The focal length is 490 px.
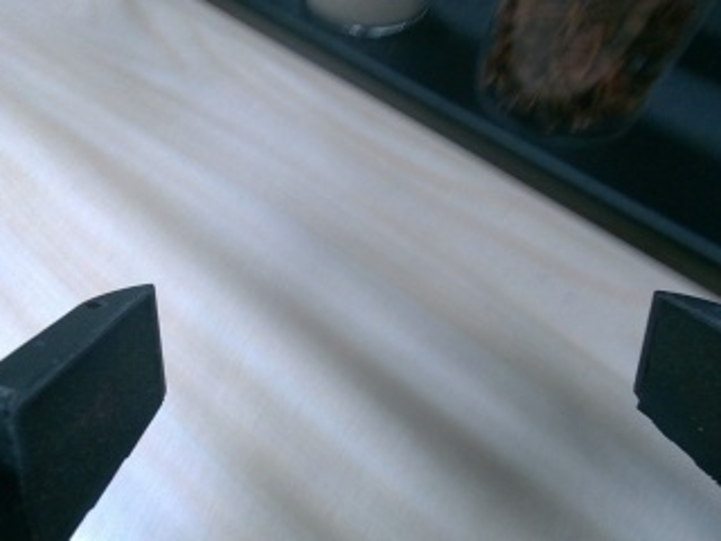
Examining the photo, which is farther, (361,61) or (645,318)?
(361,61)

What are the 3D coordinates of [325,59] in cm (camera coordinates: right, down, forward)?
(-1.5, -8.7, 20.2)

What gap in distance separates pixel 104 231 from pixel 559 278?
0.492 ft

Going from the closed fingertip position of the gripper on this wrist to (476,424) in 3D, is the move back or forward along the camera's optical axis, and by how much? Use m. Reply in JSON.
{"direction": "forward", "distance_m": 0.020}

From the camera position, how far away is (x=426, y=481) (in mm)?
125

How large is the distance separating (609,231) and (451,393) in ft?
0.275

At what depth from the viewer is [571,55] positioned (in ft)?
0.497

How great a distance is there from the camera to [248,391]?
0.442 feet

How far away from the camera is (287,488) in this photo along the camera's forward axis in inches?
4.81

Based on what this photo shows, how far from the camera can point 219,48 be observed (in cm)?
21.3

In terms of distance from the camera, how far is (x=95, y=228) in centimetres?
16.1

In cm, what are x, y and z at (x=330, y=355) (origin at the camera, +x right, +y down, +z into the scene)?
(-0.9, 2.4, 14.1)

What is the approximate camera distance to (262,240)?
0.161 meters

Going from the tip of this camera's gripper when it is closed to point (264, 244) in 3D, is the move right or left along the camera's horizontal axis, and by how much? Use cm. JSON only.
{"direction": "left", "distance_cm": 3.9}

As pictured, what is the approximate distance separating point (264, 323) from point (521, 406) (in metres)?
0.077

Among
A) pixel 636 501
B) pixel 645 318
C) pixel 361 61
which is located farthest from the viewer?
pixel 361 61

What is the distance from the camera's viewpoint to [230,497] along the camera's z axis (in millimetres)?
120

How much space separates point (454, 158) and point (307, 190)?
5.7 centimetres

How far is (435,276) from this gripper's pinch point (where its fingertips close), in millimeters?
48

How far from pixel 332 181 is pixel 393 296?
0.051 metres

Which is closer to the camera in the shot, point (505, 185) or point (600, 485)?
point (600, 485)

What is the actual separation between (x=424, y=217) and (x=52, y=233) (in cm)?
12.4

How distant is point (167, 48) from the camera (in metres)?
0.211

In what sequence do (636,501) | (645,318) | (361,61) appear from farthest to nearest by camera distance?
(361,61)
(645,318)
(636,501)

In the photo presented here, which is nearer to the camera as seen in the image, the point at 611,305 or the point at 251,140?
the point at 611,305

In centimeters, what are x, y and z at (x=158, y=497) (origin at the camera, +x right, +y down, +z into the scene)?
(-5.0, 5.6, 11.9)

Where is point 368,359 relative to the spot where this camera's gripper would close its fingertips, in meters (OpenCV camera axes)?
(-0.005, 0.019, 0.029)
